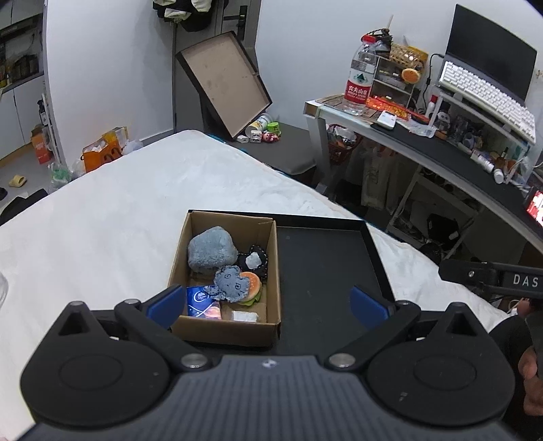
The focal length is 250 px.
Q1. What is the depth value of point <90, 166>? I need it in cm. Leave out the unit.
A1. 119.1

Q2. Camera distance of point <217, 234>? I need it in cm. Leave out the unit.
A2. 41.5

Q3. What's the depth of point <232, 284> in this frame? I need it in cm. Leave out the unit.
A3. 38.8

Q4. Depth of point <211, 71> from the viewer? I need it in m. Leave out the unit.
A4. 0.844

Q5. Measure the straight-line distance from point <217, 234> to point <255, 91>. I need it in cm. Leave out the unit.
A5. 88.9

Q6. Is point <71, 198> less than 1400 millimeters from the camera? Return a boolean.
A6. true

